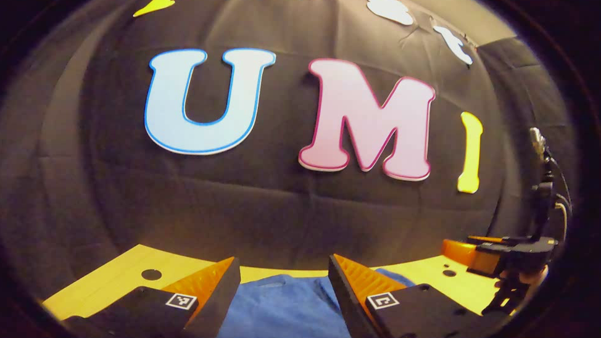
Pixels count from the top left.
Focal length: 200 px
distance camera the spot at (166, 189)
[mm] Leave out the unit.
409
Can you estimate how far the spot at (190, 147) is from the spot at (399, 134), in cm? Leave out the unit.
48.9
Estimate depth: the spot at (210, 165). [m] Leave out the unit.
0.409
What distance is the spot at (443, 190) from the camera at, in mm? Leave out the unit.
456
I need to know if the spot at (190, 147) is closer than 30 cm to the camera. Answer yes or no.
No.
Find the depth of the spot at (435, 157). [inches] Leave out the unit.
17.4
